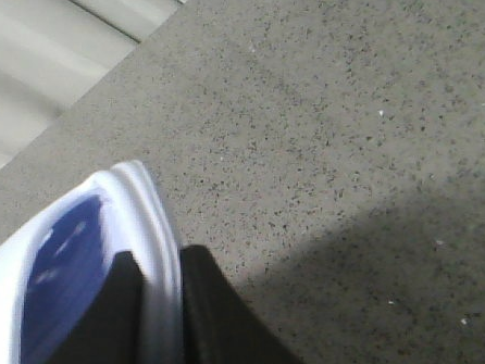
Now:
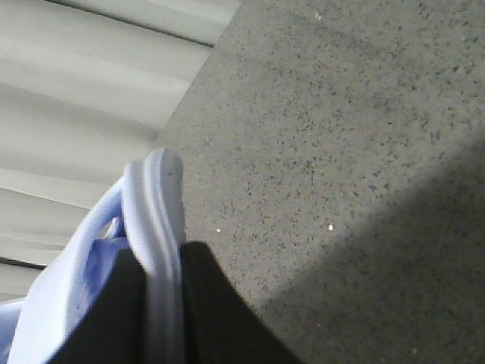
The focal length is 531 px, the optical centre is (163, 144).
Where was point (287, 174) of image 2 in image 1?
[192, 190]
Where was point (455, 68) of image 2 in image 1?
[368, 138]
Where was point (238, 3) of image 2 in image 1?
[175, 9]
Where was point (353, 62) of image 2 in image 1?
[277, 103]
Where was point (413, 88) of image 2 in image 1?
[327, 144]
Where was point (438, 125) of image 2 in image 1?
[343, 184]
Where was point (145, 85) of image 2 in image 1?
[61, 62]
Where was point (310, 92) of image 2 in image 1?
[230, 119]
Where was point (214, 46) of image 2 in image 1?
[141, 42]
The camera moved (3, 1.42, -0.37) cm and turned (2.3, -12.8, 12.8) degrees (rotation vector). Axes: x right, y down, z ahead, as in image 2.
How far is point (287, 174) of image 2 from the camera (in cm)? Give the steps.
Same point in image 1: (192, 190)
Lens distortion: small
Corrected for the turn = (192, 190) rotated by (-2.3, 12.8, -12.8) degrees = (326, 192)
Shift in x = 326 - 287 = 39 px
Pixels from centre = 326 - 163 = 163 px
Depth = (focal length * move right - pixels from centre * move ahead) / shift = (531 * 3 - 163 * (-0.37)) / 39 = (1593 - (-60.31)) / 39 = 1653.31 / 39 = 42.4 cm
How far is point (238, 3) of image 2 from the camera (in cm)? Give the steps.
Same point in image 1: (175, 9)
Lens distortion: small
Corrected for the turn = (175, 9) rotated by (-2.3, 12.8, -12.8) degrees = (266, 16)
Shift in x = 266 - 238 = 28 px
Pixels from centre = 266 - 163 = 103 px
Depth = (focal length * move right - pixels from centre * move ahead) / shift = (531 * 3 - 103 * (-0.37)) / 28 = (1593 - (-38.11)) / 28 = 1631.11 / 28 = 58.3 cm
